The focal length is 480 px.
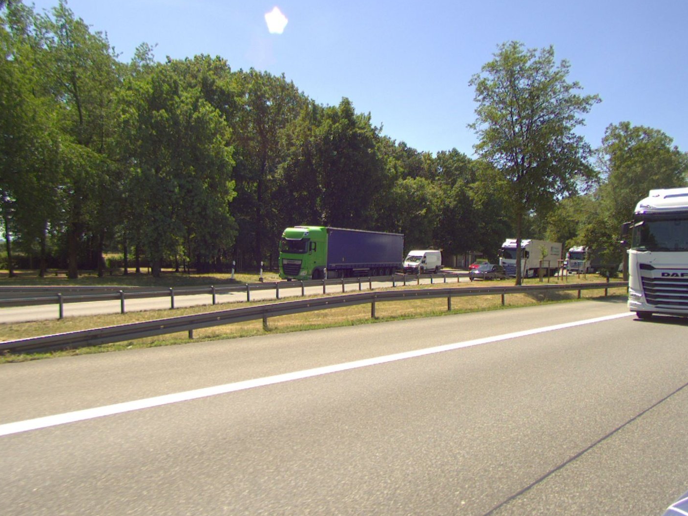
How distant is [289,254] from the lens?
33748 millimetres

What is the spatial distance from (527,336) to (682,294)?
22.0ft

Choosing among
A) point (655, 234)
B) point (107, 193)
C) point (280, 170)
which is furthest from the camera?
point (280, 170)

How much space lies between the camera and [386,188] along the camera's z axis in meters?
53.0

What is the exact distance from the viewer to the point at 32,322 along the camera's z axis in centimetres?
1187

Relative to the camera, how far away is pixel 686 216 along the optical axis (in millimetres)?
15738

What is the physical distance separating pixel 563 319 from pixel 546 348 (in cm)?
541

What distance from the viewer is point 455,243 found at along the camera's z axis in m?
72.6

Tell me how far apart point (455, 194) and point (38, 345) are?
2727 inches

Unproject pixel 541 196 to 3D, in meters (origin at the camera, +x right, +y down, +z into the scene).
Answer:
(11.27, -3.36, 29.29)

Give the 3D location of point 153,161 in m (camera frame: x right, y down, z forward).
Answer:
(-11.15, -5.47, 27.50)

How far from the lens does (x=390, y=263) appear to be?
4482 centimetres

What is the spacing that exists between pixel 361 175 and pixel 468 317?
3242cm

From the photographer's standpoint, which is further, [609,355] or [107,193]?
[107,193]

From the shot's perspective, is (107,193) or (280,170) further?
(280,170)

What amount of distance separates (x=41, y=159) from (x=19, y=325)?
14.9 metres

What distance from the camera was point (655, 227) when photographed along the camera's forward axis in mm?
16316

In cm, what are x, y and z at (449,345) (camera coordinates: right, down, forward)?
(203, 163, 964)

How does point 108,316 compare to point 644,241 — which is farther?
point 644,241

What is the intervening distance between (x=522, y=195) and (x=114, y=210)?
24875 mm

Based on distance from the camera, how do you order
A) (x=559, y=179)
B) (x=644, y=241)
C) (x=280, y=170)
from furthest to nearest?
(x=280, y=170)
(x=559, y=179)
(x=644, y=241)

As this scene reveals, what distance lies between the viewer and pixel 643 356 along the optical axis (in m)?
8.68

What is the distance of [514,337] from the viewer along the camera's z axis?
34.7 feet
